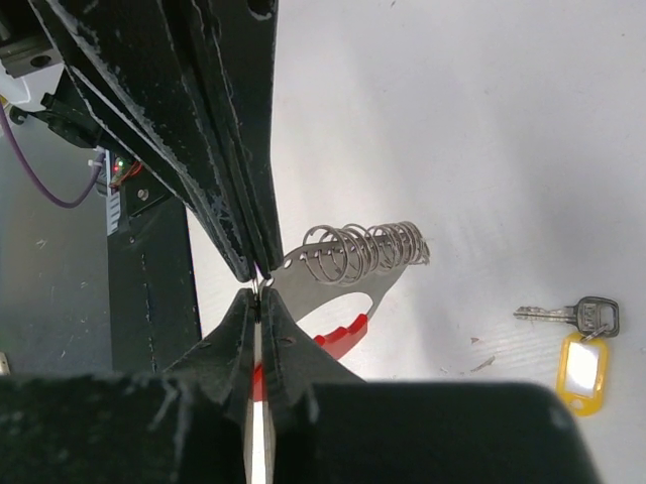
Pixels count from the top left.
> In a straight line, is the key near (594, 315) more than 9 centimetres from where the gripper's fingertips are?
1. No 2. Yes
2
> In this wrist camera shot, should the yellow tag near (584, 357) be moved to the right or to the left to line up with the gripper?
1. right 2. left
2
